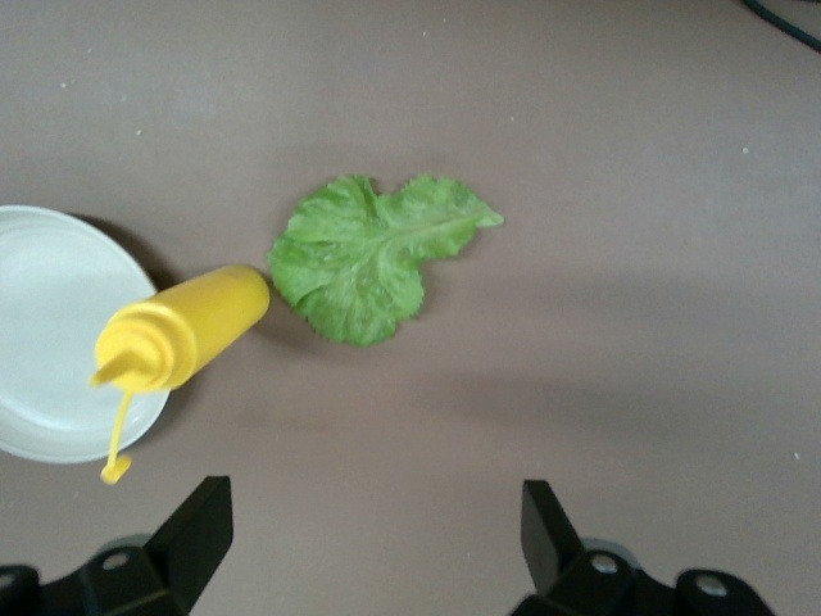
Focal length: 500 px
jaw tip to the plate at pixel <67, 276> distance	0.340 metres
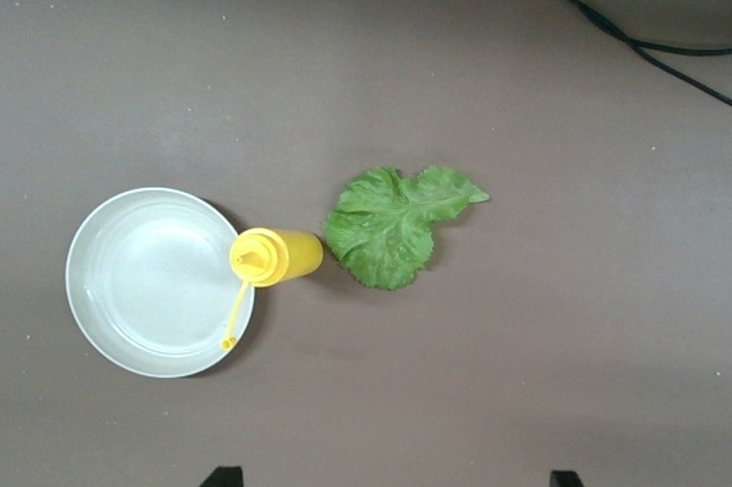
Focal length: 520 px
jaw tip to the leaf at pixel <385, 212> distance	0.399 metres
